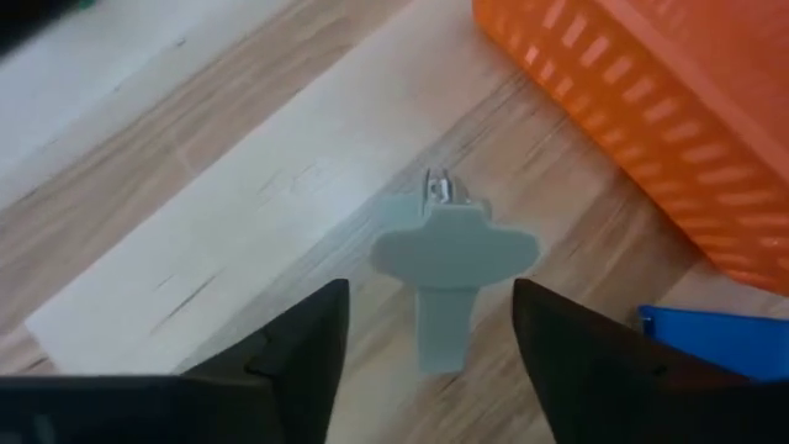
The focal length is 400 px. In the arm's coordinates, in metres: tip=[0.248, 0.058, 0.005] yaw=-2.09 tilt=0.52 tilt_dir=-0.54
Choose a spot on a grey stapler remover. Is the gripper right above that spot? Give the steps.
Grey stapler remover: pixel (451, 262)
Where the gripper would land: (434, 295)
Offset right in the image ≈ 0.003 m
Offset up in the image ≈ 0.007 m
Image right, in the arm's axes = (cos(yaw), sin(yaw)) = (cos(-2.09), sin(-2.09)) = (-0.496, -0.868)
Image up, in the arm's axes = (-sin(yaw), cos(yaw)) = (0.868, -0.496)
Move = offset right × image right + offset up × image up = 0.003 × (-0.496, -0.868) + 0.007 × (0.868, -0.496) = (0.005, -0.006) m
Goal = tip + move = (0.248, 0.058) + (0.005, -0.006) = (0.253, 0.052) m
Length of the move = √(0.005² + (-0.006)²) = 0.008 m
Lined up (within 0.02 m)? 0.008 < 0.02, so yes
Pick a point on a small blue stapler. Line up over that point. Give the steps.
Small blue stapler: pixel (727, 341)
Where the gripper would land: (434, 295)
Offset right in the image ≈ 0.081 m
Offset up in the image ≈ -0.013 m
Image right, in the arm's axes = (cos(yaw), sin(yaw)) = (cos(-2.09), sin(-2.09)) = (-0.496, -0.868)
Image up, in the arm's axes = (-sin(yaw), cos(yaw)) = (0.868, -0.496)
Move = offset right × image right + offset up × image up = 0.081 × (-0.496, -0.868) + (-0.013) × (0.868, -0.496) = (-0.051, -0.064) m
Goal = tip + move = (0.248, 0.058) + (-0.051, -0.064) = (0.197, -0.006) m
Length of the move = √((-0.051)² + (-0.064)²) = 0.082 m
Already lined up (within 0.02 m)? 0.082 ≥ 0.02, so no
